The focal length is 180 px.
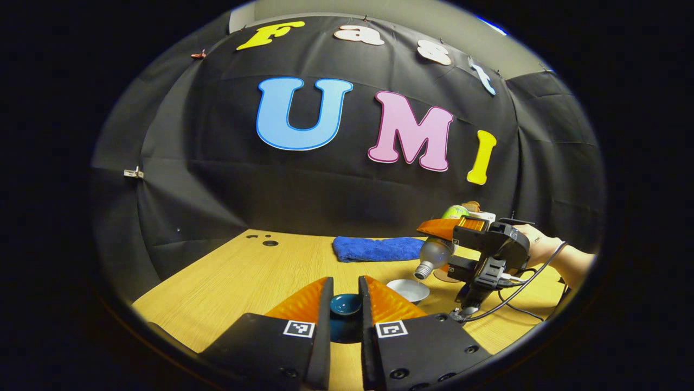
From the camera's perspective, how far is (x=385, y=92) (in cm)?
52.8

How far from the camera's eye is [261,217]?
1.962 ft

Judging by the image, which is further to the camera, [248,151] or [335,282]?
[248,151]

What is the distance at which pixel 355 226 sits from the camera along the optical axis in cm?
65.6

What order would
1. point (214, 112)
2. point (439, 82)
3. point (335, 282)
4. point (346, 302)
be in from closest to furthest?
point (346, 302) < point (335, 282) < point (214, 112) < point (439, 82)

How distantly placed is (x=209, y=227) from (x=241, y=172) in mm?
274

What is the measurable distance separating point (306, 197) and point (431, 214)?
1.748 feet

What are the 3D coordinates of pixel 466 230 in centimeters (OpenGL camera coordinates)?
(18.9, -5.9, -22.0)

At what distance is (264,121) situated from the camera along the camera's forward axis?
46.5cm

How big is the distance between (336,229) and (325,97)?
55.1 centimetres

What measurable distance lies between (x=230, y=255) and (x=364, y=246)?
40.5 cm

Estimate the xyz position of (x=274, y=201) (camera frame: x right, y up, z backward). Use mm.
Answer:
(-260, -17, -583)

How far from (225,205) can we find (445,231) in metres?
0.68

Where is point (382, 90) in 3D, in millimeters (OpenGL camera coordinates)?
(137, 460, -526)

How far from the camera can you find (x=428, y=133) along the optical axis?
592 mm

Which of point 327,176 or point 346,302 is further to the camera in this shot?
point 327,176

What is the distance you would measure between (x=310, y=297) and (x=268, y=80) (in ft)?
2.27

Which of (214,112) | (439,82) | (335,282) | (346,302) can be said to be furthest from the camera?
(439,82)

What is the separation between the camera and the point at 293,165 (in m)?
0.55

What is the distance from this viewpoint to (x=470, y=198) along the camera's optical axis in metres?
0.70

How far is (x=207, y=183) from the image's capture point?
466mm

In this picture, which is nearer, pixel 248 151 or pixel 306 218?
pixel 248 151

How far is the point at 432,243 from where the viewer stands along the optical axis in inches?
10.51
